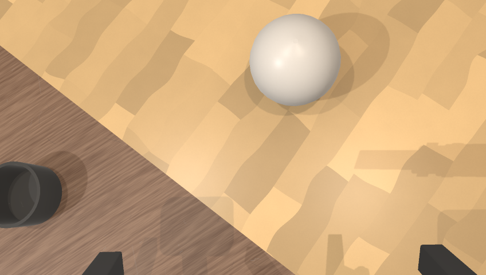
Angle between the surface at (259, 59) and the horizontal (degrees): 50
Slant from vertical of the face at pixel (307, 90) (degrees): 27
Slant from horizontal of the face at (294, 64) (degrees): 23
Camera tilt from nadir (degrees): 13
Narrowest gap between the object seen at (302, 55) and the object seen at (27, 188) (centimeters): 15.8
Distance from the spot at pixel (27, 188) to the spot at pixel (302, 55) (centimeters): 21.8
